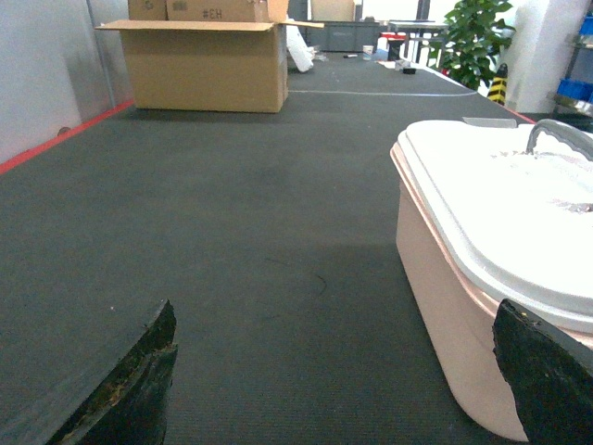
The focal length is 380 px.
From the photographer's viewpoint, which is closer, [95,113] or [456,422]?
[456,422]

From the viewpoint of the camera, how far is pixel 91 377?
0.229ft

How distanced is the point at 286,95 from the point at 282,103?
12.7 centimetres

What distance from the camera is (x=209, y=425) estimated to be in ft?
0.97

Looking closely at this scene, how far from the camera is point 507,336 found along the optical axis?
0.10 metres

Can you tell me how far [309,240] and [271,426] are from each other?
0.28 m

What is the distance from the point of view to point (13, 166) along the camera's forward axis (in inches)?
30.54

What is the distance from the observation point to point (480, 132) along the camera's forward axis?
42.1 centimetres

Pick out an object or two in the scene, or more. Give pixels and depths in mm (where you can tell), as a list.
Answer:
- box [445, 279]: 299 mm
- carton [208, 60]

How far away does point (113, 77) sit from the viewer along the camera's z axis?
1214 millimetres

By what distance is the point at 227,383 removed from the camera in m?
0.33

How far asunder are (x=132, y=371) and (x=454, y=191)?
272 mm

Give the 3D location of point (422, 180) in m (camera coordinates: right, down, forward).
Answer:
(0.104, -0.046, 0.333)

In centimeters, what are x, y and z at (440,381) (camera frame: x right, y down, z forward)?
(12.0, 13.3, 33.1)

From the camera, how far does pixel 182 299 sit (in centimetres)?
42.2

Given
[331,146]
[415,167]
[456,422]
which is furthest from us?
[331,146]

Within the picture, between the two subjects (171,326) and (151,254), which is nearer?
(171,326)

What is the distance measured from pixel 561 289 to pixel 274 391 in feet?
0.76
